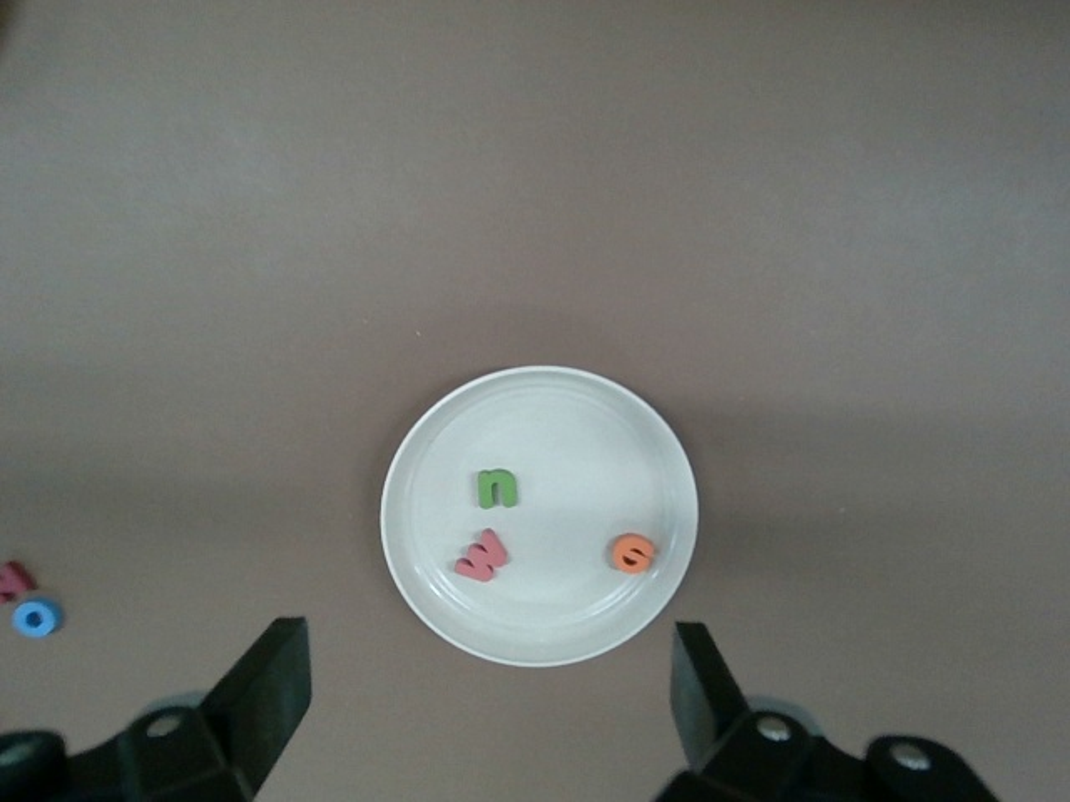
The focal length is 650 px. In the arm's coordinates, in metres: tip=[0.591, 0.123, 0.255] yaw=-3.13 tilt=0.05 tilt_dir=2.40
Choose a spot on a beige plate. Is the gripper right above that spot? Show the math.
Beige plate: at (539, 400)
Going straight down, the gripper lands at: (503, 438)
Gap right in the picture ≈ 0.023 m
Gap up in the picture ≈ 0.025 m
Picture right, in the arm's axes = (cos(yaw), sin(yaw)) = (cos(-3.13), sin(-3.13)) = (-1.000, -0.012)
Picture up, in the arm's axes = (-sin(yaw), cos(yaw)) = (0.012, -1.000)
Move = gap right × picture right + gap up × picture up = 0.023 × (-1.000, -0.012) + 0.025 × (0.012, -1.000) = (-0.023, -0.025) m
Goal = tip + move = (0.591, 0.123) + (-0.023, -0.025) = (0.568, 0.098) m
Length of the move = √((-0.023)² + (-0.025)²) = 0.034 m
Lined up (within 0.02 m)? 0.034 ≥ 0.02, so no
